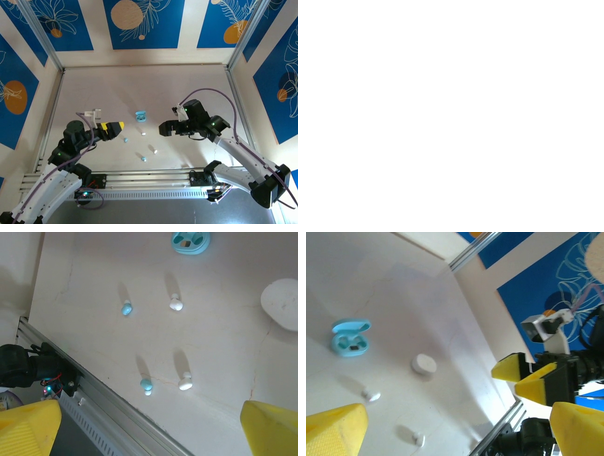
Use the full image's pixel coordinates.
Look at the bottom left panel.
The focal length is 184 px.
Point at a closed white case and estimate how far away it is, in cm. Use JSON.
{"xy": [281, 309], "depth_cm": 18.6}
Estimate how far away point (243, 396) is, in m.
0.227
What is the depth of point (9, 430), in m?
0.063
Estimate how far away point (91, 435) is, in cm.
39.8
